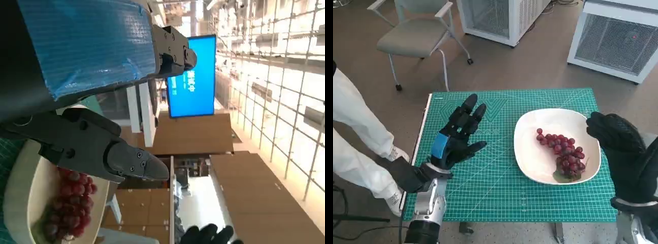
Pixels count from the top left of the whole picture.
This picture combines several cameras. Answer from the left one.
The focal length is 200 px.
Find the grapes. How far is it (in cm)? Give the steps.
Pixel: (68, 203)
Edges: (50, 202), (90, 212)
Apparent size = sqrt((90 - 50)**2 + (212 - 202)**2) = 41 px
Actual size ~ 6.6 cm
Distance = focal length * actual size / apparent size = 200 * 6.6 / 41 = 32.2 cm
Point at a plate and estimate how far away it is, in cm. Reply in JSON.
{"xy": [20, 194], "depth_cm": 22.2}
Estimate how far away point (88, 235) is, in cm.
37.0
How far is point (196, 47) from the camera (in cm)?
135.4
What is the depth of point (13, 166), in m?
0.24
